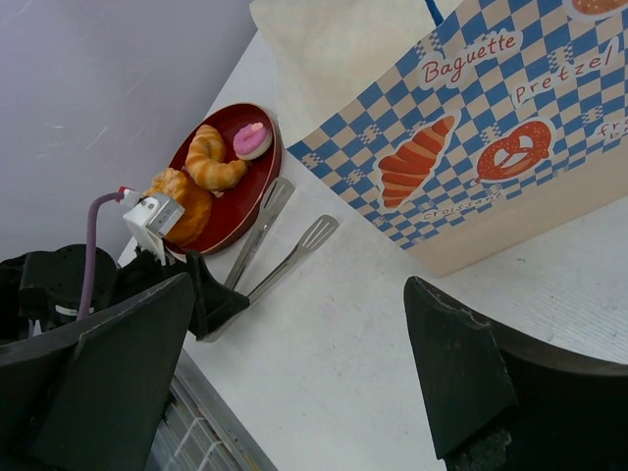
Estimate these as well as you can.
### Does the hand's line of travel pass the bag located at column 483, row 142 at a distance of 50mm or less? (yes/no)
no

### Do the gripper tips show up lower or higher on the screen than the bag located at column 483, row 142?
lower

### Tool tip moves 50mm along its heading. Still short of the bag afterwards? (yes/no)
yes

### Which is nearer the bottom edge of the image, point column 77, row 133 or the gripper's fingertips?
the gripper's fingertips

